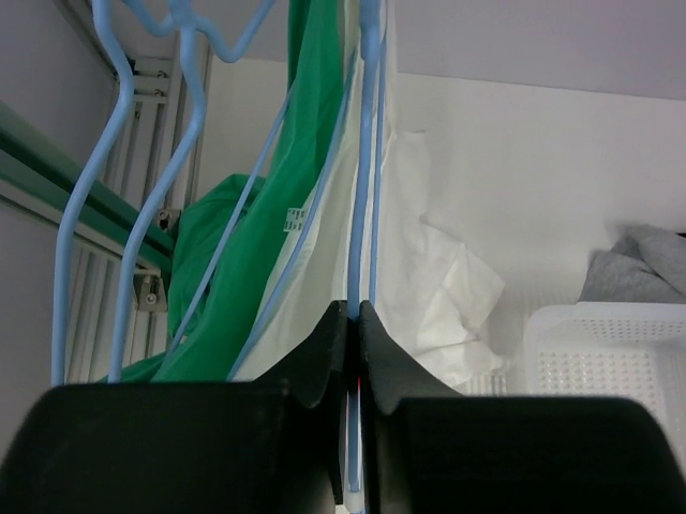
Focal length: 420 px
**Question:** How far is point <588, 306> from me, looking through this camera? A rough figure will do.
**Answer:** 44cm.

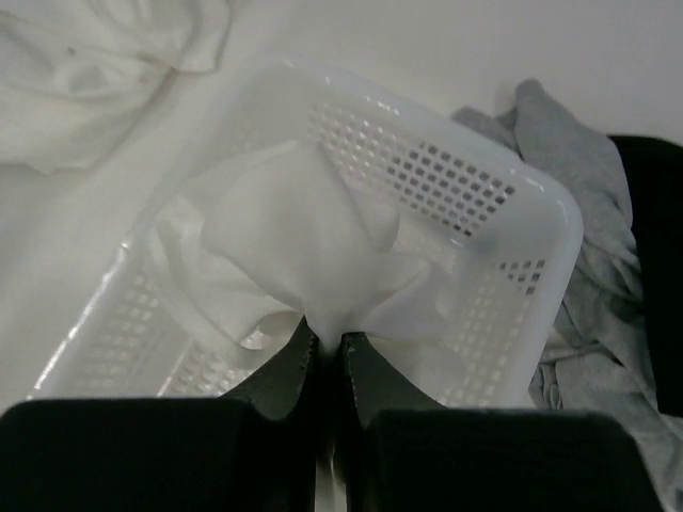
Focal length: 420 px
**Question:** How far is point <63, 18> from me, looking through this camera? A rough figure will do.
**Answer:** 32cm.

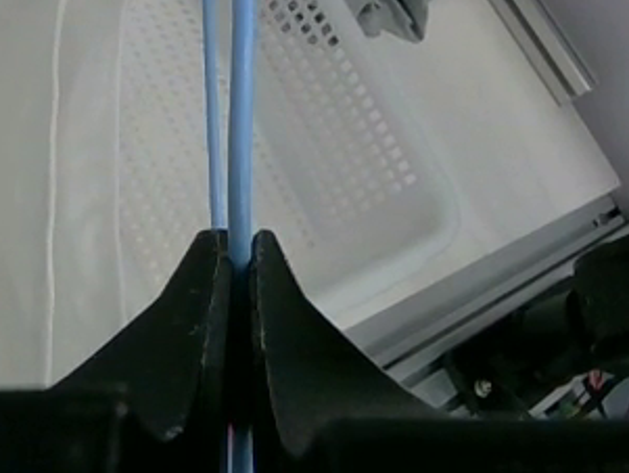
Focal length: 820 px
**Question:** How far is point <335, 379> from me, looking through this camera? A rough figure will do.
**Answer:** 8cm.

